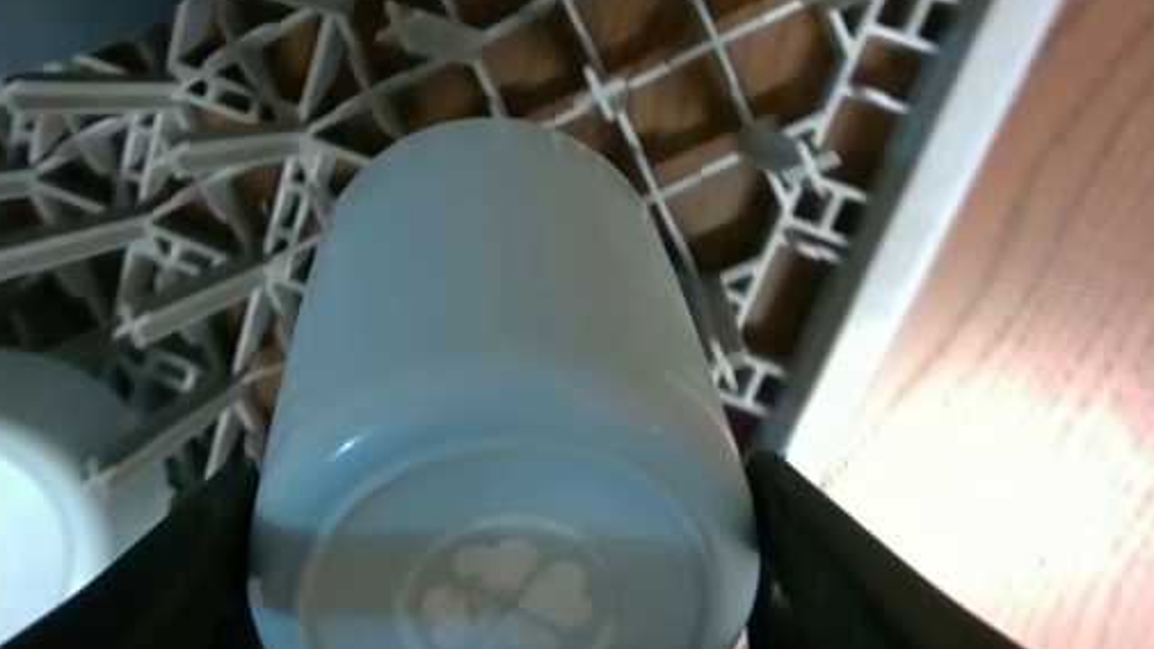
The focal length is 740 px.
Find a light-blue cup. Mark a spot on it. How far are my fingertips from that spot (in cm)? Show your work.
Where the fingertips would meet: pixel (510, 519), depth ≈ 9.5 cm
Light-blue cup: pixel (506, 506), depth ≈ 7.7 cm
Ahead = object depth − fingertip depth = 7.7 − 9.5 = -1.8 cm
Right of the fingertips ≈ 0.0 cm
Down from the fingertips ≈ -0.8 cm
Distance = √(ahead² + right² + down²) = √((-1.8)² + 0.0² + (-0.8)²) = 2.0 cm
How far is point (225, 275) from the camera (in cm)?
28.7
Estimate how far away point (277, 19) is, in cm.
27.0
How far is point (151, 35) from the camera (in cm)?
27.5
